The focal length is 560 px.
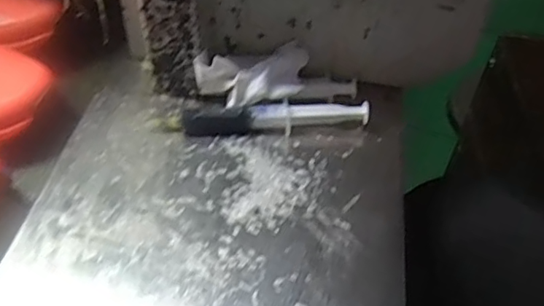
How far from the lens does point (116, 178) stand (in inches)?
15.04

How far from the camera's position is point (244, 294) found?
322mm

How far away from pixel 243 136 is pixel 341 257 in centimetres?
12.1

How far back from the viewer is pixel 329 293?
324 mm

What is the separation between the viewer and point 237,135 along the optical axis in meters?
0.41

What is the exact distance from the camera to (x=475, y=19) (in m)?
0.41

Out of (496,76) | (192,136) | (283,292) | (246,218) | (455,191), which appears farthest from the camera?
(496,76)

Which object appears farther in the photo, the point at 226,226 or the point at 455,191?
the point at 455,191

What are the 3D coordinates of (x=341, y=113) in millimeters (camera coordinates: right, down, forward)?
(51, -29, 411)

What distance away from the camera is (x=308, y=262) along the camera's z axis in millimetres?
338

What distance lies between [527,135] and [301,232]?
891 mm

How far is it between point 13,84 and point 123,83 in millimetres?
81

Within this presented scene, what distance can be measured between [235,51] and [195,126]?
82 mm

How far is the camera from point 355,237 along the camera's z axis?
1.153 feet

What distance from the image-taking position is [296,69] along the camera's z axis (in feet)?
1.41

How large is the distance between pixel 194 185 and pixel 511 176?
3.131ft

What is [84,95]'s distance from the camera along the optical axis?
0.47 meters

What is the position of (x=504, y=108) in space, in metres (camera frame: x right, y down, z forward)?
(0.437, -0.083, 1.061)

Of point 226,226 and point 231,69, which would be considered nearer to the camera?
point 226,226

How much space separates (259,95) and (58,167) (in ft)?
0.49

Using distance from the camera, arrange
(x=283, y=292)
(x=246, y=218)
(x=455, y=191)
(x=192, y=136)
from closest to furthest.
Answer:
1. (x=283, y=292)
2. (x=246, y=218)
3. (x=192, y=136)
4. (x=455, y=191)

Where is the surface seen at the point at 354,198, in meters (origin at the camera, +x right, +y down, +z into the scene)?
(0.054, 0.030, 0.371)

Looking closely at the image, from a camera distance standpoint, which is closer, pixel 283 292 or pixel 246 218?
pixel 283 292
